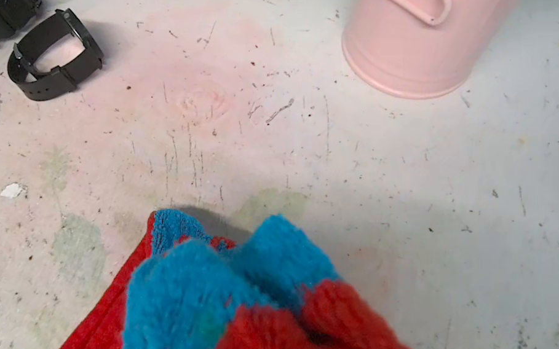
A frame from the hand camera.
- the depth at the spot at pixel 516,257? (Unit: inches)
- 10.9 in
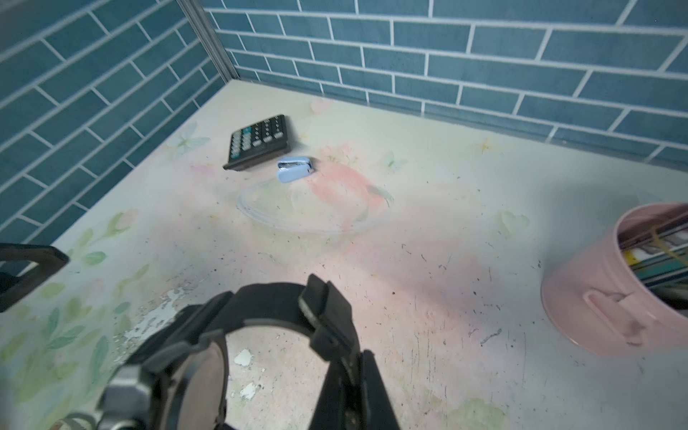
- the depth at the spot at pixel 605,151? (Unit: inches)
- 14.4 in
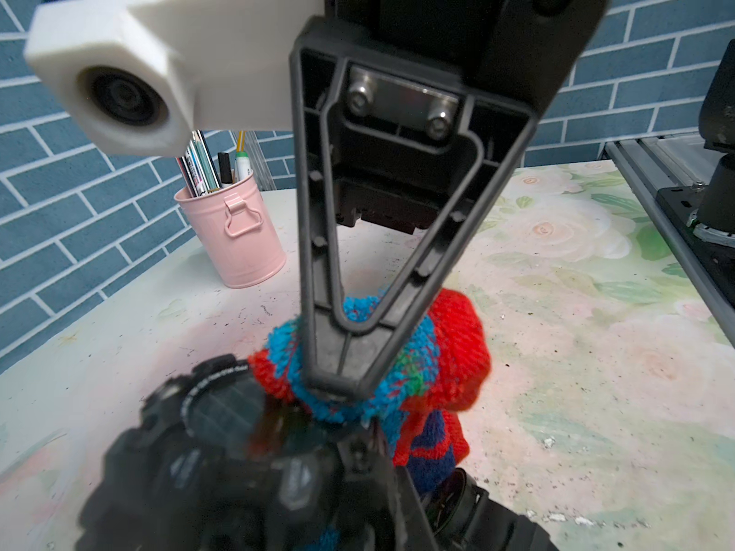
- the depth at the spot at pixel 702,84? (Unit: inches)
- 17.8 in
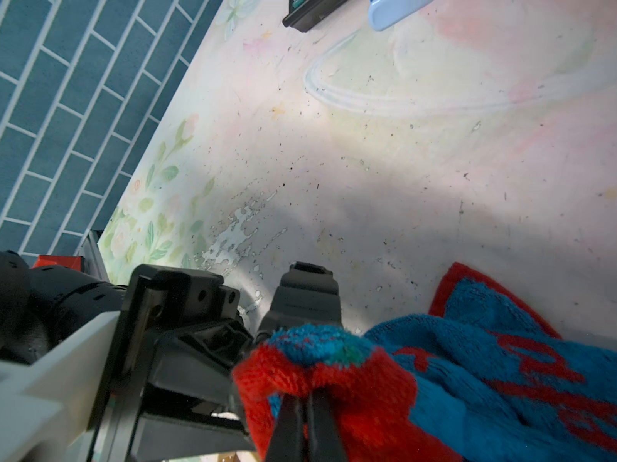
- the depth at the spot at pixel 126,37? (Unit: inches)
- 17.7 in
